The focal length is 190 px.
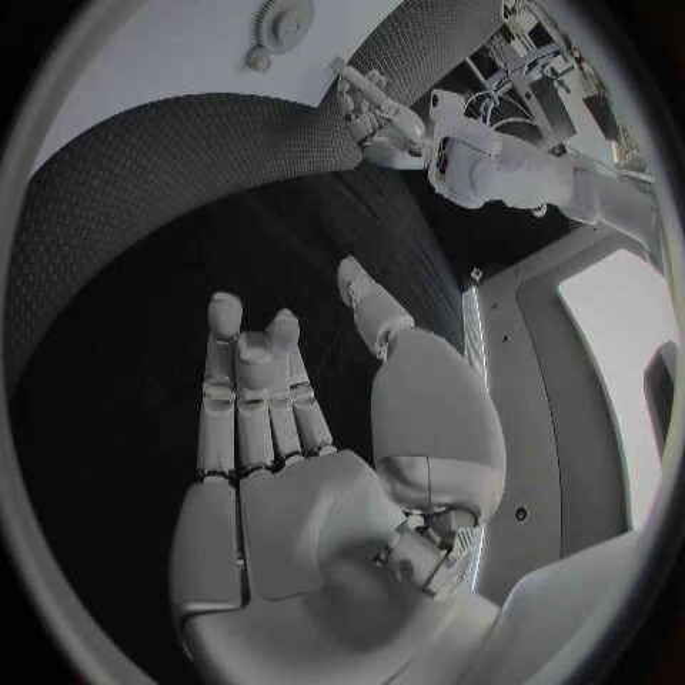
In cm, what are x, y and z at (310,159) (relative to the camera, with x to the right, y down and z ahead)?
(-6.4, -35.1, 38.3)

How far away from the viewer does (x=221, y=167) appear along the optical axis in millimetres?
207

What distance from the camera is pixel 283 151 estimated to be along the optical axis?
0.29m

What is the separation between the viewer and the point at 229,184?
0.25m

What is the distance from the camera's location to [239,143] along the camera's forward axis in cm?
19.5

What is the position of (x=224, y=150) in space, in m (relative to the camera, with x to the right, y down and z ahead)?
(-0.151, -0.207, 0.185)

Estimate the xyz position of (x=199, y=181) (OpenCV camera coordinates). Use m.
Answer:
(-0.190, -0.177, 0.191)

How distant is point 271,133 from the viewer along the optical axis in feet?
0.74

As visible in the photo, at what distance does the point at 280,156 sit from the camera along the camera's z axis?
0.964 feet

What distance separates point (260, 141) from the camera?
0.22 metres

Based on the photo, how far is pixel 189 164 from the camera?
6.11 inches

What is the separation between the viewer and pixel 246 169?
0.25 meters
